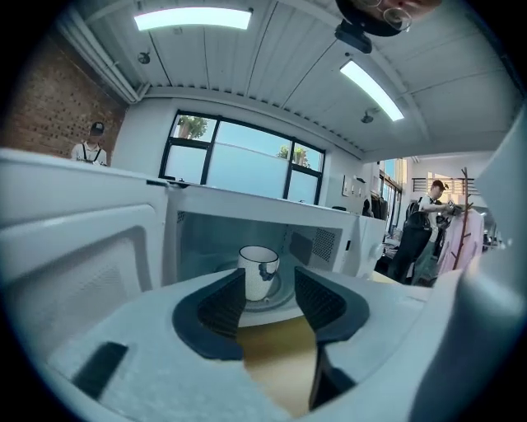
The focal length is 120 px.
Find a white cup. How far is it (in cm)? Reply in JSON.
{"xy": [257, 271], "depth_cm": 19.6}
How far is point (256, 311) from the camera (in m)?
0.19
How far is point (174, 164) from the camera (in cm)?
202.1
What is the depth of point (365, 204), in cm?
284.6
